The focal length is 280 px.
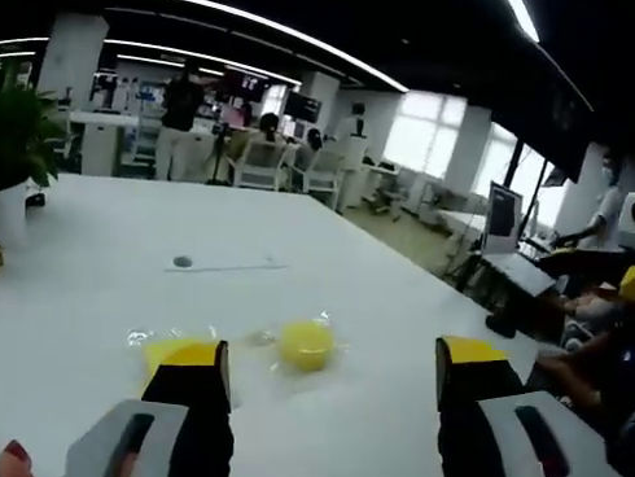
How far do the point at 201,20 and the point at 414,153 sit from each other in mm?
5158

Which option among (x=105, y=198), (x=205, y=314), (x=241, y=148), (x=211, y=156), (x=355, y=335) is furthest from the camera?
(x=211, y=156)

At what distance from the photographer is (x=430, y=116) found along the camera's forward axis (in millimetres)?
4948

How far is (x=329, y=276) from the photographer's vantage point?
2.167ft

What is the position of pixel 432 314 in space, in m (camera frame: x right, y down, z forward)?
(0.272, 0.187, 0.602)

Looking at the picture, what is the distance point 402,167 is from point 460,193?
1.245 meters

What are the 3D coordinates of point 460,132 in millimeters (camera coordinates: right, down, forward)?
(2756, -2002, 4486)

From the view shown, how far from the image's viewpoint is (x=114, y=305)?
348 mm

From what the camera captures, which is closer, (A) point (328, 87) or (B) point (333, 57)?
(B) point (333, 57)

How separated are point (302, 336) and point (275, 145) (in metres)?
2.434

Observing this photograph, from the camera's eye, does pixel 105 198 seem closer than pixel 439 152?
Yes

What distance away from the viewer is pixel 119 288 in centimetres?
38.6

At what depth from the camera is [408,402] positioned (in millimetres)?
346

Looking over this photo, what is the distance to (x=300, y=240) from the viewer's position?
32.17 inches

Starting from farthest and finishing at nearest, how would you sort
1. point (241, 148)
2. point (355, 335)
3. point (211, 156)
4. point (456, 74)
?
point (456, 74)
point (211, 156)
point (241, 148)
point (355, 335)

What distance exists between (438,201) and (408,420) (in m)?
4.967

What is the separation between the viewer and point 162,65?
15.201 ft

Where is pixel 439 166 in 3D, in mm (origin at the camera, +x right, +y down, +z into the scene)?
(2394, -1383, 4858)

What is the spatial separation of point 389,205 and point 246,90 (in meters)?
3.186

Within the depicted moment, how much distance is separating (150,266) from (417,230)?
4.586m

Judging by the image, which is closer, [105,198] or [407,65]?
[105,198]

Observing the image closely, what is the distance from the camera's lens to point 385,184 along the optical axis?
16.233 ft

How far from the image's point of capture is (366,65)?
13.961 feet
